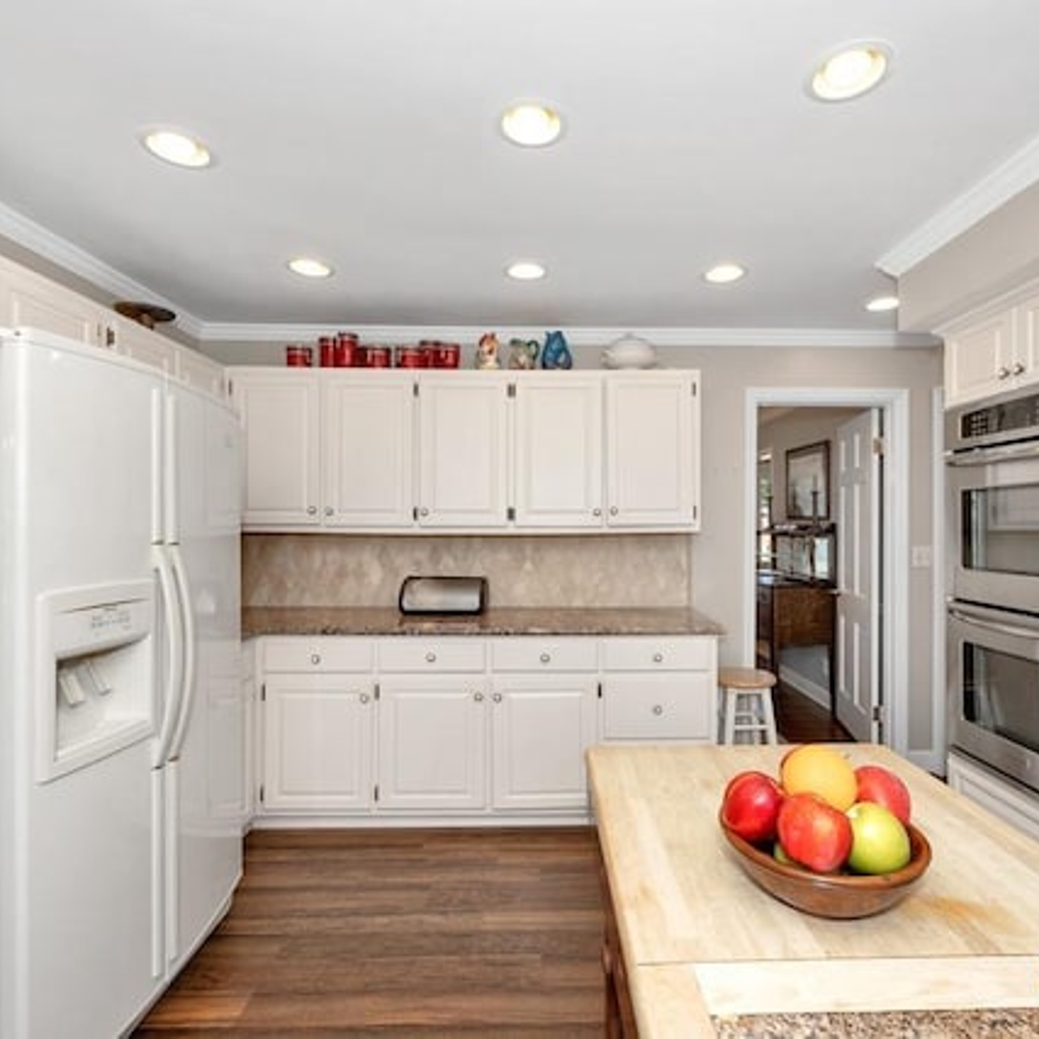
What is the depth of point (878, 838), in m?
0.813
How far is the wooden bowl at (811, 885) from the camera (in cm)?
80.5
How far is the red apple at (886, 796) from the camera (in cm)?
93.4
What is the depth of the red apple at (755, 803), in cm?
90.9
